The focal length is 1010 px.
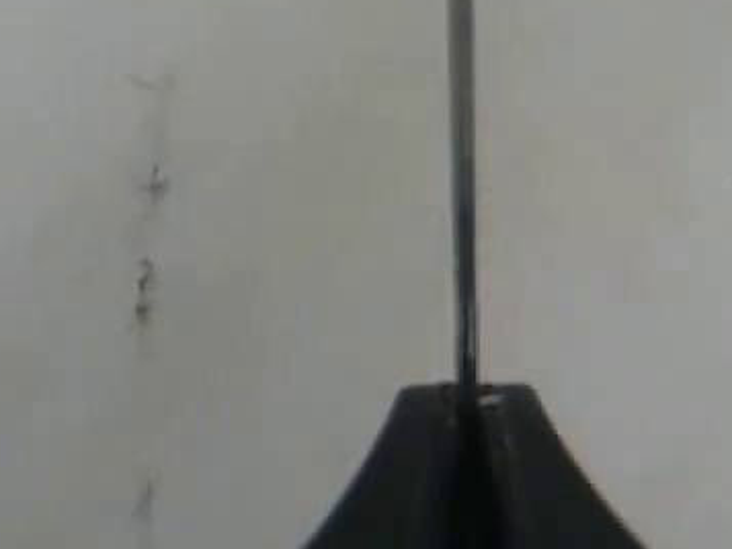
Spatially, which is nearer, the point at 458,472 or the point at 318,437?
the point at 458,472

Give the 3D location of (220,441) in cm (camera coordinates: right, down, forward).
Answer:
(-3.3, 3.7, 23.7)

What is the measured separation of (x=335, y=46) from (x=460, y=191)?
41mm

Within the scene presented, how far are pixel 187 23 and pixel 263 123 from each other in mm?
26

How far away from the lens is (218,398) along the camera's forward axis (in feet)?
0.77

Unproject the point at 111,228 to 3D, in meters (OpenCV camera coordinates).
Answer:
(-0.055, -0.010, 0.226)

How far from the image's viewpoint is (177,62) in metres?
0.22

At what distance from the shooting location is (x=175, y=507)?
0.24 metres

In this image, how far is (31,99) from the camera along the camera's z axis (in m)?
0.22

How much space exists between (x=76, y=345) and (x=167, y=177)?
43mm

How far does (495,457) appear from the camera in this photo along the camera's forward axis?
97 millimetres

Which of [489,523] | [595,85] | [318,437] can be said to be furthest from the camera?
[318,437]

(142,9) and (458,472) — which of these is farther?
(142,9)

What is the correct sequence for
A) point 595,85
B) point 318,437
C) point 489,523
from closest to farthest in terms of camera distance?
point 489,523
point 595,85
point 318,437

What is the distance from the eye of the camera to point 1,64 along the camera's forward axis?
219 mm

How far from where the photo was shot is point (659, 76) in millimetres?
209

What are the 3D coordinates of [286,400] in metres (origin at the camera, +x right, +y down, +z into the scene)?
(-0.018, 0.028, 0.233)

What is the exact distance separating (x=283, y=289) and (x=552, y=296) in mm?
60

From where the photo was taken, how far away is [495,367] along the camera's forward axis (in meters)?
0.23

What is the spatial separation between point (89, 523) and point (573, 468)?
173 mm

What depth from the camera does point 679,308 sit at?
22.2 cm

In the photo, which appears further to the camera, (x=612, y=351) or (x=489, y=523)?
(x=612, y=351)

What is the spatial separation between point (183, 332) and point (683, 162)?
0.12 meters
